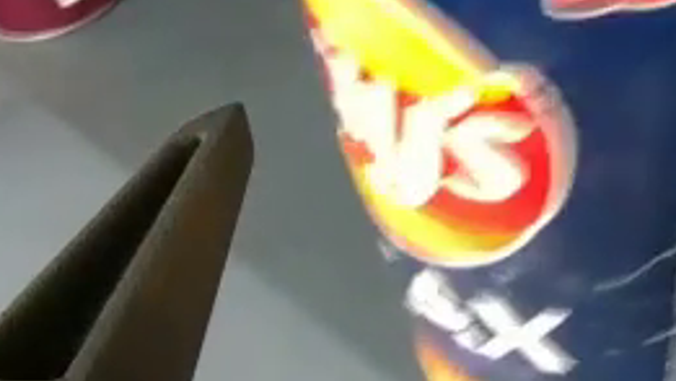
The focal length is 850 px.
Checking: how far is point 125,244 from my camera right now in centimeters? Answer: 10.2
How much more depth does point 247,278 have than point 115,379 in centimeters? Answer: 21.0
What's the distance between point 467,164 and point 125,244 in centimeters? Answer: 3.9
